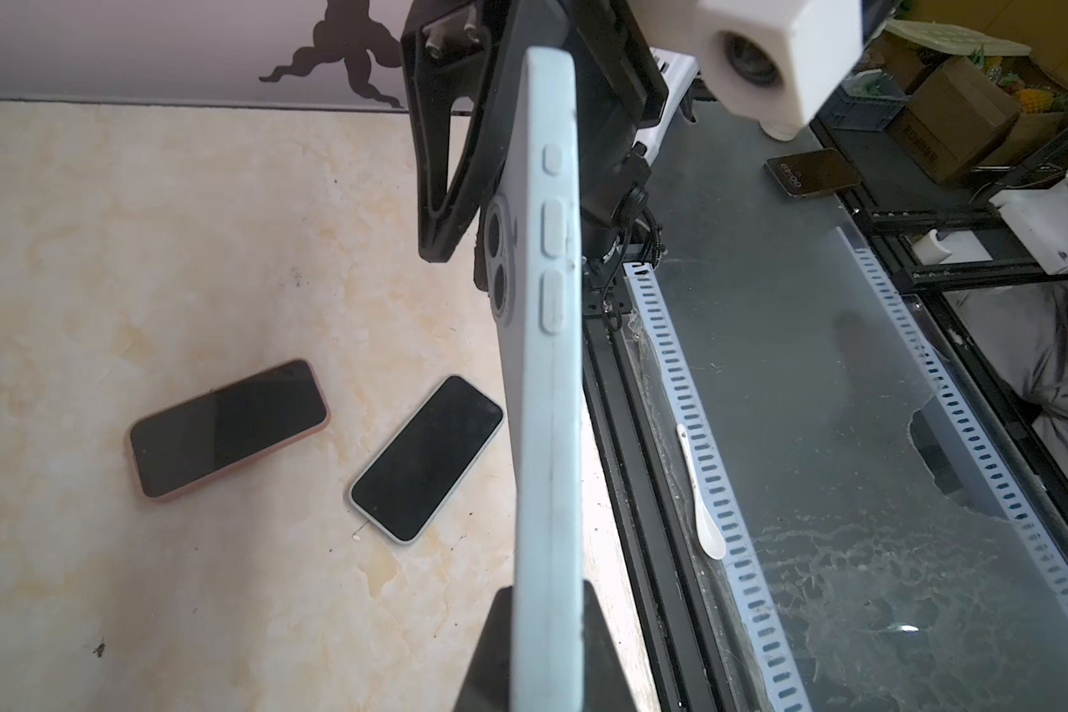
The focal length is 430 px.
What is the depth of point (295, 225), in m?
0.498
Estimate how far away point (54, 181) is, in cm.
46.9
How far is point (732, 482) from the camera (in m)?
0.450
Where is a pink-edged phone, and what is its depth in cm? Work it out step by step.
Pixel: (193, 441)
Edges: (211, 390), (242, 466)
Apparent size = sqrt((242 - 211)^2 + (466 - 390)^2) = 82 px
Real size: about 7.4 cm
Depth = focal length * real size / apparent size = 430 * 7.4 / 82 = 38.8 cm
